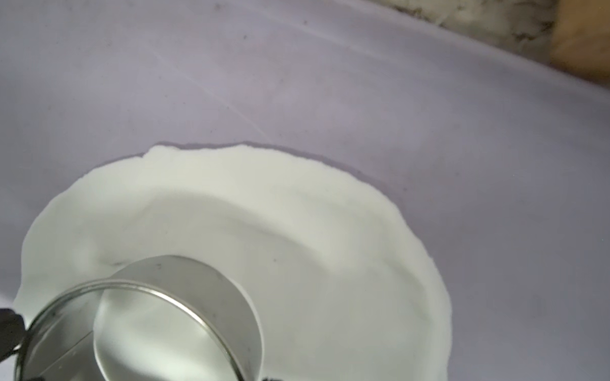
* **point (477, 204) ↔ the dough at (301, 236) distance:** 5.6 centimeters.
* **the dough at (301, 236) z-depth:** 12.0 centimeters.
* **Euclidean point (420, 0)–point (489, 247):** 7.7 centimeters.
